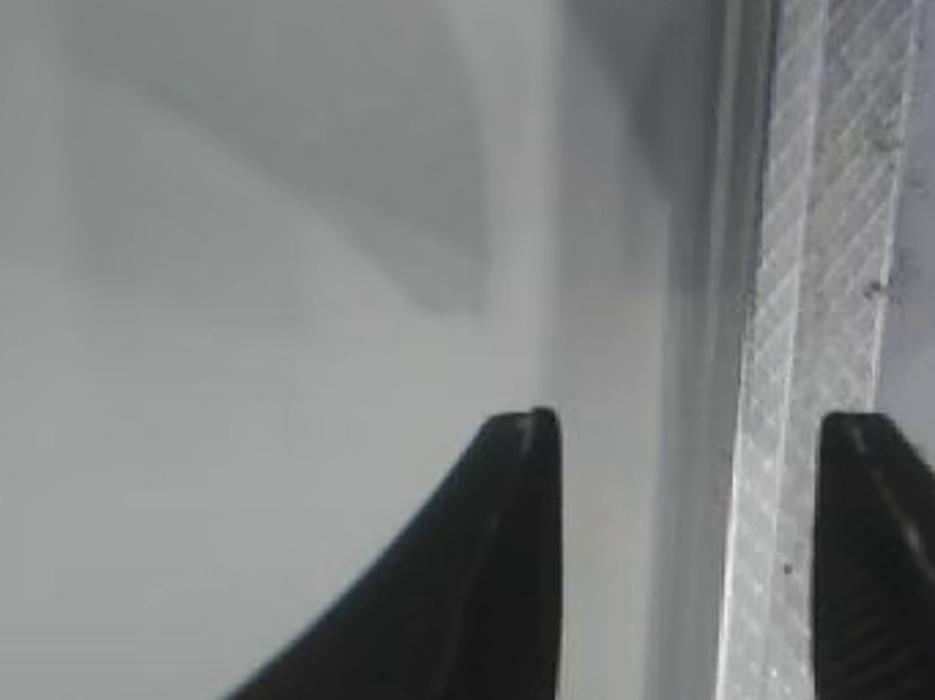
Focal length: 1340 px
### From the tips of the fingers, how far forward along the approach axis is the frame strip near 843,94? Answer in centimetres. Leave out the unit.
2.4

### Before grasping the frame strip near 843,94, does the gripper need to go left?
Nope.

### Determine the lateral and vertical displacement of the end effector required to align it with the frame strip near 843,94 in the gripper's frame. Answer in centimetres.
right 1.4, up 3.5

